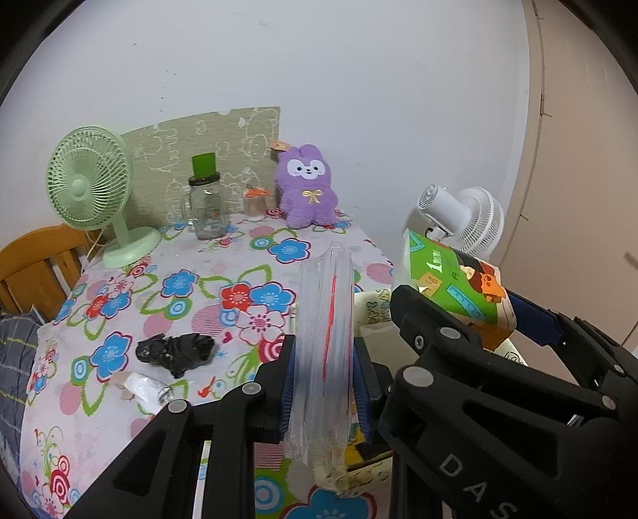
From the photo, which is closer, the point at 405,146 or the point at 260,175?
the point at 260,175

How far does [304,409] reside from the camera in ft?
0.314

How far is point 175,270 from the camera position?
40.9 centimetres

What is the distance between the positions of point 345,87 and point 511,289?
3.673 feet

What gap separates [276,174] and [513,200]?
1.050 m

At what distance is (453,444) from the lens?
0.036 meters

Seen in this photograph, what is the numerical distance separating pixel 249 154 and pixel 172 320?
1.471ft

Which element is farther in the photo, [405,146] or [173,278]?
[405,146]

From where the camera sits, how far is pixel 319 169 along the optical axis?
1.781 feet

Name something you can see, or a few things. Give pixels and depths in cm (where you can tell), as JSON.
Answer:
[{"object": "clear zip bag", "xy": [325, 343]}, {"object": "black bag", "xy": [176, 353], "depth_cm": 23.9}]

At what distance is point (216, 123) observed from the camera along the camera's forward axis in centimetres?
47.3

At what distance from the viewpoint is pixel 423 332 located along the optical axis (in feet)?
0.258

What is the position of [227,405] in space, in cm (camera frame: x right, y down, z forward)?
(-2.8, 3.8, 6.3)

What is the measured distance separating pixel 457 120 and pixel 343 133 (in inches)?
17.33

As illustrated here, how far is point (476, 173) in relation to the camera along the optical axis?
773mm

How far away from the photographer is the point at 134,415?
0.189 m

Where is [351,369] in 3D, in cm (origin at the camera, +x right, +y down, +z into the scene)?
(1.3, 3.8, 9.8)

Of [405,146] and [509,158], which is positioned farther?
[509,158]
